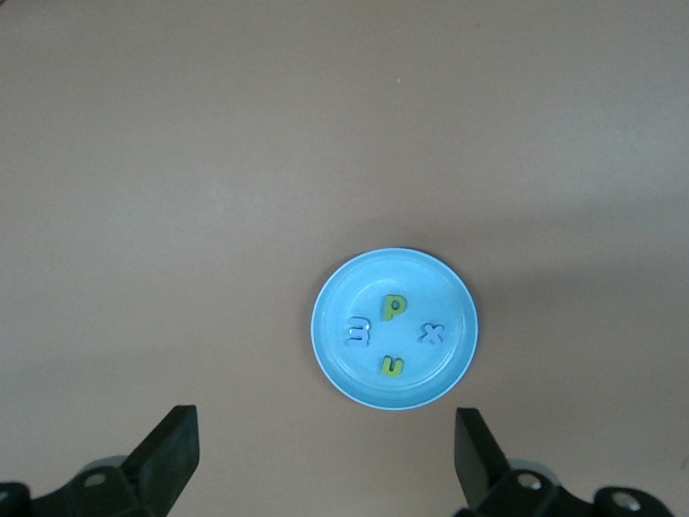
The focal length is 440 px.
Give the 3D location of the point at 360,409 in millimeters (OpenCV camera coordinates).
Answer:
(21, 196, 562)

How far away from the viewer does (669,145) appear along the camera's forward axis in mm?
508

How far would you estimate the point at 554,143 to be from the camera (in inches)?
20.32

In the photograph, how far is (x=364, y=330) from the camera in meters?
0.54

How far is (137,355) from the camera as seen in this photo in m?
0.57

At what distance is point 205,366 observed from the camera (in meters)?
0.57

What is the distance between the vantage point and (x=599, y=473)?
55.0 centimetres

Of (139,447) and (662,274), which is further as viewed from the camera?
(662,274)

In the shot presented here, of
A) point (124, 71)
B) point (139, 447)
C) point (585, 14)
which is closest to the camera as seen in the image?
point (139, 447)

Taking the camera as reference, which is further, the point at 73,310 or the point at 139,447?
the point at 73,310

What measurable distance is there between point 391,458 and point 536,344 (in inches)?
9.44

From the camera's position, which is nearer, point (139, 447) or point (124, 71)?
point (139, 447)

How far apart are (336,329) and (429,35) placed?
370 millimetres

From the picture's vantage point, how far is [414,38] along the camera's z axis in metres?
0.52

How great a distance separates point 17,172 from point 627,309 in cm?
78.6

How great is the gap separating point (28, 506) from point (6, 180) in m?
0.60

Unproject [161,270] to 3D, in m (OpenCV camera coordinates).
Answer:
(-0.234, 0.016, 0.561)

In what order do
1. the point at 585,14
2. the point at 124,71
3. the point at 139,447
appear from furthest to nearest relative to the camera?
the point at 124,71, the point at 585,14, the point at 139,447

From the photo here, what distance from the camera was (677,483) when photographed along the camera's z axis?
54.6 centimetres

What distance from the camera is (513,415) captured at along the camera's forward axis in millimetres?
550

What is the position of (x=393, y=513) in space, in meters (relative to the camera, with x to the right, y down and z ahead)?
(0.066, 0.342, 0.574)

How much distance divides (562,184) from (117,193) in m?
0.55

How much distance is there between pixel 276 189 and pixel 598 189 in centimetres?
39.1
